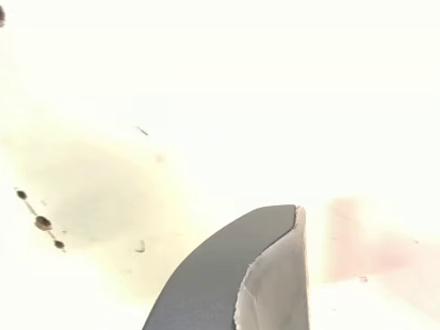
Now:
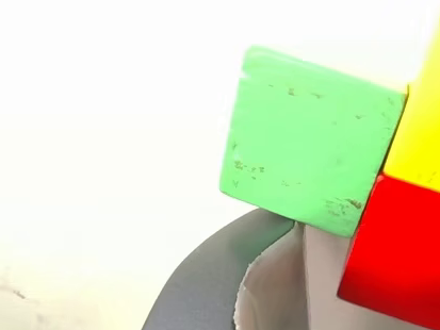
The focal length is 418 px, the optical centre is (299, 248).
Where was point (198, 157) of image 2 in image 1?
out of view
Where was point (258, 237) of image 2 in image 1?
moved
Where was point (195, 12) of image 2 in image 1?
out of view
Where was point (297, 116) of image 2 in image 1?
out of view
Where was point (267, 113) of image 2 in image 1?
out of view
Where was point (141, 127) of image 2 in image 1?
out of view
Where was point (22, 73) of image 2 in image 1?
out of view
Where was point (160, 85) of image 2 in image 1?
out of view
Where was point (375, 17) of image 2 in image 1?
out of view
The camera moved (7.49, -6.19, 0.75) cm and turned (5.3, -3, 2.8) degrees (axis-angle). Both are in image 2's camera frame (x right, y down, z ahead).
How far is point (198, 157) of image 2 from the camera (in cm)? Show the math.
In image 1: out of view, so can't triangulate
Depth by eye: about 15.7 cm
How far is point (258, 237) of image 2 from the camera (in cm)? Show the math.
In image 1: it moved, so can't triangulate
Depth by eye: about 10.1 cm
